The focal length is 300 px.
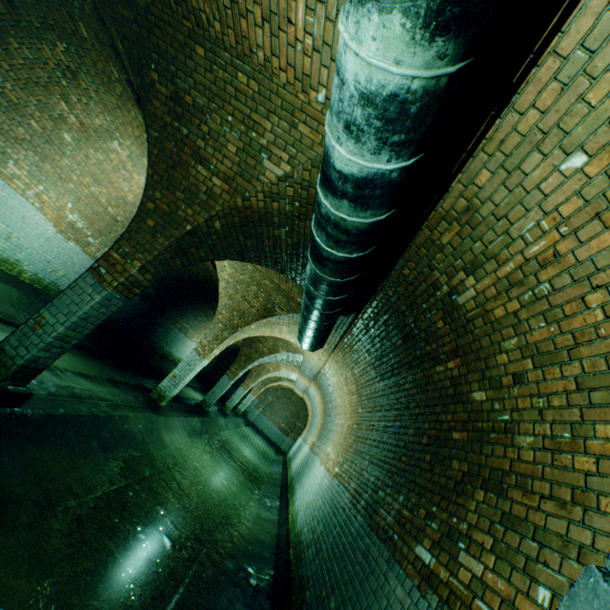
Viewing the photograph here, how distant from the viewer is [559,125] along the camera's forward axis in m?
1.75

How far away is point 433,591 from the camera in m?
2.36

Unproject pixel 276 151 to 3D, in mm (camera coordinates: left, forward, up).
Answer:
(315, 3422, 1727)

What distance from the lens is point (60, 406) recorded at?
15.7ft

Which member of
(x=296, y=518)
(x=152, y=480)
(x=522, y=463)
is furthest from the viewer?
(x=296, y=518)

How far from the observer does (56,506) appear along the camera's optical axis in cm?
361

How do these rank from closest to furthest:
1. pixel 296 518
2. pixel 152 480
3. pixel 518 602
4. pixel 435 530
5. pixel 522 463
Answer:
pixel 518 602, pixel 522 463, pixel 435 530, pixel 152 480, pixel 296 518

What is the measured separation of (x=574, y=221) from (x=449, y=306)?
1.51 metres

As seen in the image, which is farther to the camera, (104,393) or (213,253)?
(104,393)

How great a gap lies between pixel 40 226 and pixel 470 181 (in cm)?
976

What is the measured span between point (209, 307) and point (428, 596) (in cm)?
1600

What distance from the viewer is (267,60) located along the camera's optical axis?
2859 millimetres

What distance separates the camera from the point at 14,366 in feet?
12.0

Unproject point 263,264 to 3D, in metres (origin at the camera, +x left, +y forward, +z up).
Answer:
(0.76, 5.59, 0.74)

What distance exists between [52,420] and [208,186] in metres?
4.03

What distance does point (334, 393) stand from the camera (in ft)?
37.6

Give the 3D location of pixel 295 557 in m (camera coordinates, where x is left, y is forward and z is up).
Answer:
(0.17, 5.73, -4.73)

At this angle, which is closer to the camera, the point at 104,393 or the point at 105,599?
the point at 105,599

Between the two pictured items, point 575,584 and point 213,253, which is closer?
point 575,584

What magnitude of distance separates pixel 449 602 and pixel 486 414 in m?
1.42

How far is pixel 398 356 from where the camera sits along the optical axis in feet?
16.0

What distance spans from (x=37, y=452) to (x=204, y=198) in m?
3.94

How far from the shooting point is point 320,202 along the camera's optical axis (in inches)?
91.4
